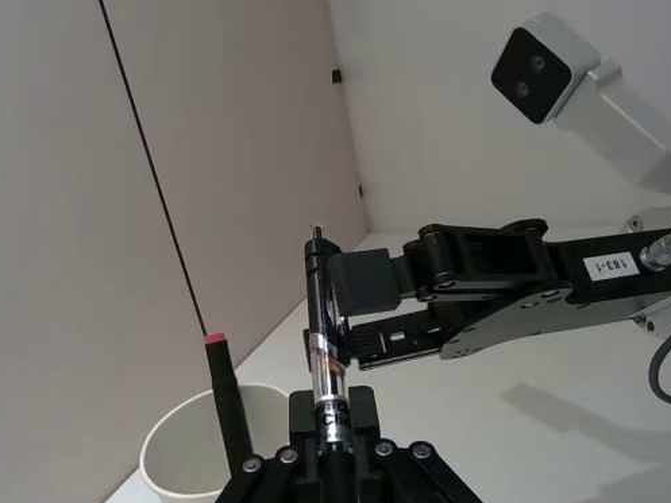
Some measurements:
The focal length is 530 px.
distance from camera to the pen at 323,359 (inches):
6.7
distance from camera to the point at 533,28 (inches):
10.6
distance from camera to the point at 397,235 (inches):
32.1
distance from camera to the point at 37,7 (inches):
14.0
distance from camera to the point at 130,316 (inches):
17.0
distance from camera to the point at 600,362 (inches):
18.1
